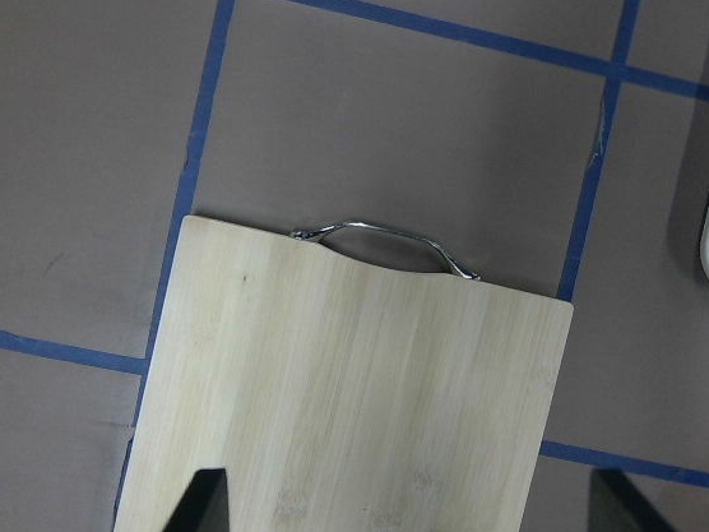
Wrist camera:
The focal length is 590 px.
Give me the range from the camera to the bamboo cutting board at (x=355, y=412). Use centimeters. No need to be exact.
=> 36 centimeters
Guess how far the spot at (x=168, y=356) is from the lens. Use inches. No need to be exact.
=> 14 inches
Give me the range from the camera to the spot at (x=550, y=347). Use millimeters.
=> 361 millimeters
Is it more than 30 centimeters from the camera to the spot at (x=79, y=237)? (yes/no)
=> yes
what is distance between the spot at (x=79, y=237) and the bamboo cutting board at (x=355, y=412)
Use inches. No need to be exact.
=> 8 inches
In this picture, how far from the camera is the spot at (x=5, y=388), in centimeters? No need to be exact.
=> 36 centimeters
